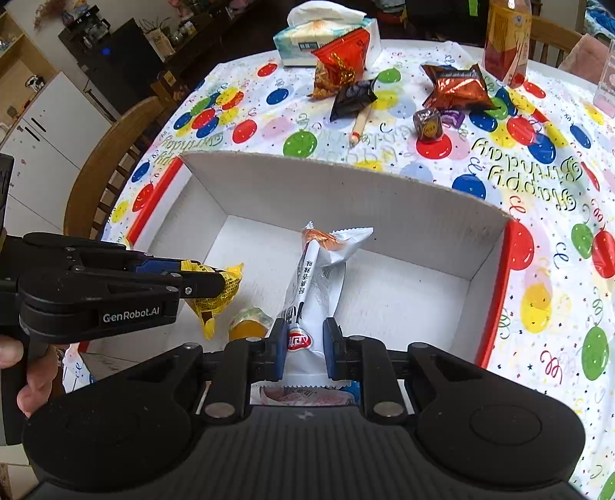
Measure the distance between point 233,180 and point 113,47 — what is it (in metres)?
2.209

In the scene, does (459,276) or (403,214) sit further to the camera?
(459,276)

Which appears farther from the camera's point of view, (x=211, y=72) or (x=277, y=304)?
(x=211, y=72)

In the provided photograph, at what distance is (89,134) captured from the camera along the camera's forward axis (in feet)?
4.605

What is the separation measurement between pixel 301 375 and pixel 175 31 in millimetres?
3196

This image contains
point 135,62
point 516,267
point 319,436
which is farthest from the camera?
point 135,62

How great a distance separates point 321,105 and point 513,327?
36.5 cm

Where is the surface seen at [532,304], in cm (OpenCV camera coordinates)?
(20.7, 4.3, 19.8)

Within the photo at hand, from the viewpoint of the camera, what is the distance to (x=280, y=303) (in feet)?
0.885

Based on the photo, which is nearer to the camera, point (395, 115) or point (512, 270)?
point (512, 270)

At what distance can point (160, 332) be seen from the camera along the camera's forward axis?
0.278 metres

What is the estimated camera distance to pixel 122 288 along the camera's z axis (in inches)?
4.59

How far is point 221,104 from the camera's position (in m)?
0.454

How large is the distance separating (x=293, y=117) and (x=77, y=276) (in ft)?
1.156

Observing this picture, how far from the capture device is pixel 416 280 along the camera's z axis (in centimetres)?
24.2

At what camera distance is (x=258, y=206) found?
28.1 centimetres

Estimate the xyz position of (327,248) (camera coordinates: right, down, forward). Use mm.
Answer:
(14, -5, 171)

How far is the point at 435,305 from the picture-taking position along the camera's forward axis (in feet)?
0.751

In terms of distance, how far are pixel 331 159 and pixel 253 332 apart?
212 millimetres

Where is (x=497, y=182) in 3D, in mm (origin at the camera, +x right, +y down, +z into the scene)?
(210, -81, 254)

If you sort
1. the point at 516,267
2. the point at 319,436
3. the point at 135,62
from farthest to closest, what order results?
the point at 135,62, the point at 516,267, the point at 319,436

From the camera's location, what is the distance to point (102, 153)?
52.7 cm

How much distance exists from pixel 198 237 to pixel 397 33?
2251mm
